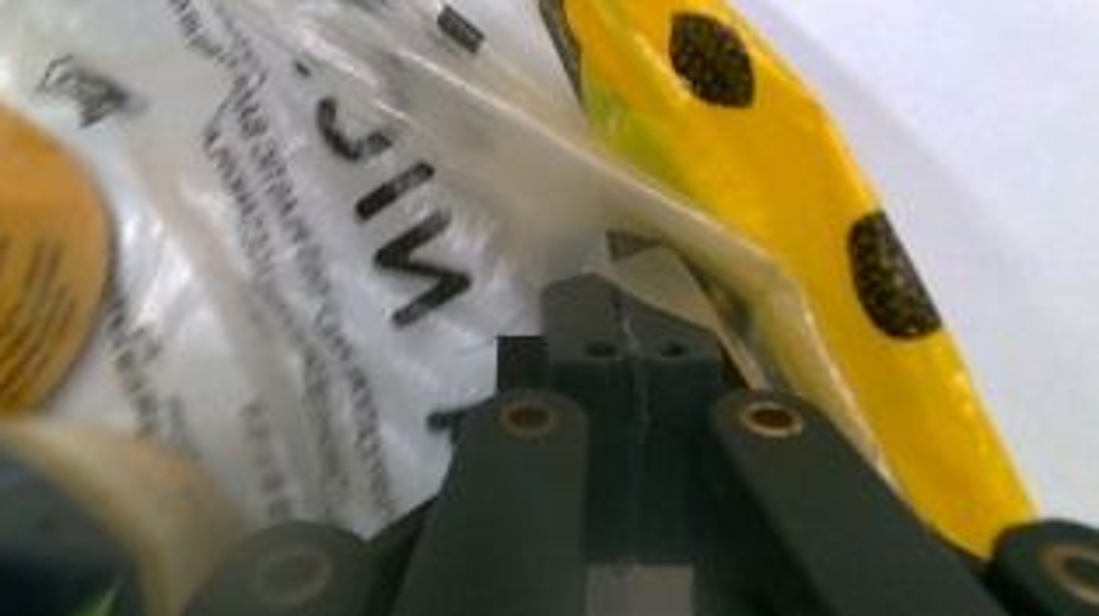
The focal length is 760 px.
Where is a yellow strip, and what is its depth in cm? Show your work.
Position in the image: (775, 162)
Endpoints: (708, 209), (825, 109)
Span in the image = sqrt((825 - 708)**2 + (209 - 109)**2) = 154 px
Actual span ~ 1.8 cm
Depth = focal length * actual span / span in the image = 760 * 1.8 / 154 = 8.9 cm
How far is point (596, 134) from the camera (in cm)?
10.7
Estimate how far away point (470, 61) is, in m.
0.11
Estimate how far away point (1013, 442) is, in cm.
9.6
